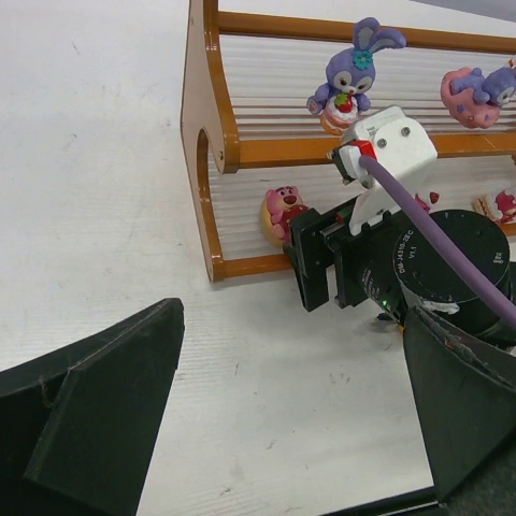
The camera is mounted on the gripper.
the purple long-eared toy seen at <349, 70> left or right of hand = right
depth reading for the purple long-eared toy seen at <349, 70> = 12 in
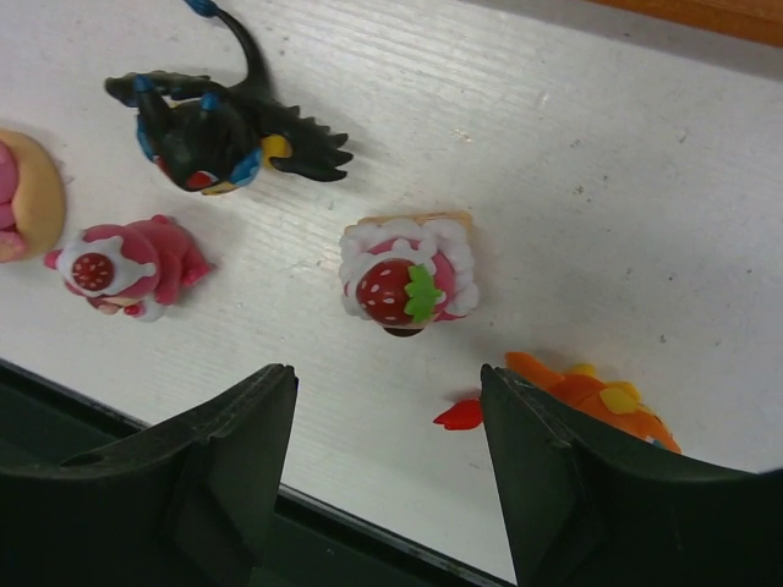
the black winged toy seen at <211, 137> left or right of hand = left
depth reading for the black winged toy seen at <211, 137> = 6 in
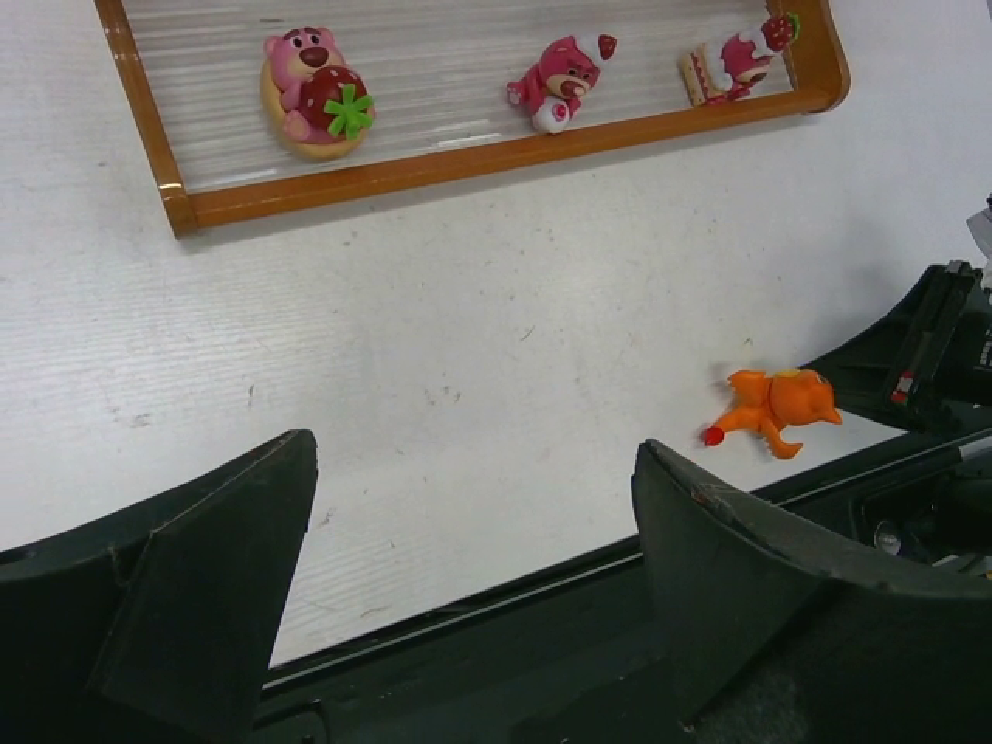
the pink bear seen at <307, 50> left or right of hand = left
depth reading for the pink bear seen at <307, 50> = 11 in
